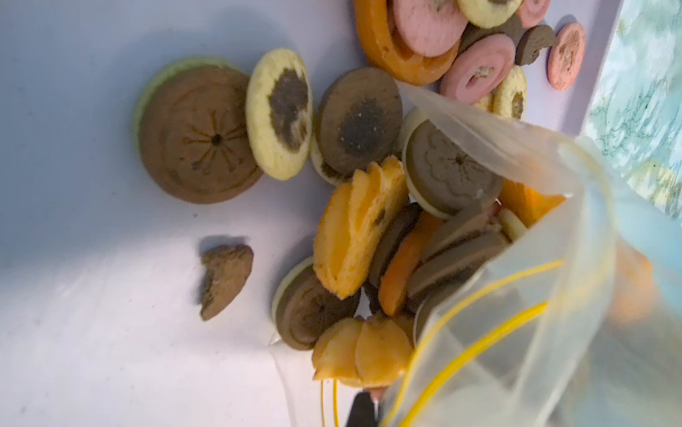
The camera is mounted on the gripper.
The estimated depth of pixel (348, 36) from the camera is 12.2 cm.
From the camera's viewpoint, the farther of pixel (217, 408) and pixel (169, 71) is pixel (217, 408).
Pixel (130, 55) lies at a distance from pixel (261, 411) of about 12.2 cm.
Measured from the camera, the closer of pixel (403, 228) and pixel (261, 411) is pixel (403, 228).
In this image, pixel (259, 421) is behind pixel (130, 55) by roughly 7.0 cm.
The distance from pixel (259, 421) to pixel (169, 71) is 12.2 cm.
